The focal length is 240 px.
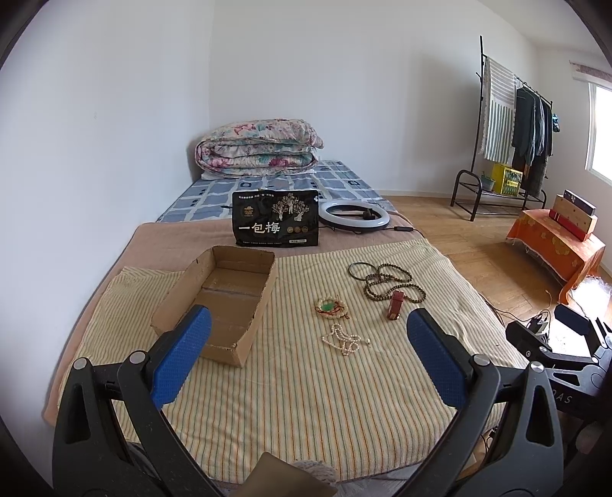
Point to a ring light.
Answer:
[354, 216]

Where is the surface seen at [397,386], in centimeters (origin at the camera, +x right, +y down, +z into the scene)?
(14.3, 22.8, 29.8)

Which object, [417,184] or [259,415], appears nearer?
[259,415]

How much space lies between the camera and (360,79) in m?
1.503

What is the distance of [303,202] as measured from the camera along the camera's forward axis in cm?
62.3

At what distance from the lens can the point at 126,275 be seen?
48.3 centimetres

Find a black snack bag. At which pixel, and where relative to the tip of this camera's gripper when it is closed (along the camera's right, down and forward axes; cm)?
[276,218], offset (-8.1, -9.5, 50.0)

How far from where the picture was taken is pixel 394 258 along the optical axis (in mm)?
598

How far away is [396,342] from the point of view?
1.235ft

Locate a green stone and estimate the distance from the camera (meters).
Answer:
(329, 307), 0.453 meters

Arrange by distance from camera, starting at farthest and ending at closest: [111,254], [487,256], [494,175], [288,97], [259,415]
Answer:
1. [494,175]
2. [288,97]
3. [487,256]
4. [111,254]
5. [259,415]

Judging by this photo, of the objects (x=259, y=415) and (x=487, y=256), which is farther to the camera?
(x=487, y=256)

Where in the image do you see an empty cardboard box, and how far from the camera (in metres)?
(226, 302), 0.446 metres

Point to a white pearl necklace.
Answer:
(344, 340)

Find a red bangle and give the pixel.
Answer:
(394, 306)

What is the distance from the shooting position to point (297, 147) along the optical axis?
1.281m

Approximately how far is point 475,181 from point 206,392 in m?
2.407

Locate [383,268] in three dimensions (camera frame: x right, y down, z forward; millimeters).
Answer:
(191, 69, 563)

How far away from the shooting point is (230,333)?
38.0 centimetres

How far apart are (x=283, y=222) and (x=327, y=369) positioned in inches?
15.90

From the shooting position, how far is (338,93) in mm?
1553

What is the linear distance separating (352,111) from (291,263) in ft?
5.127

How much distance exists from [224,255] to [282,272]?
0.472 feet
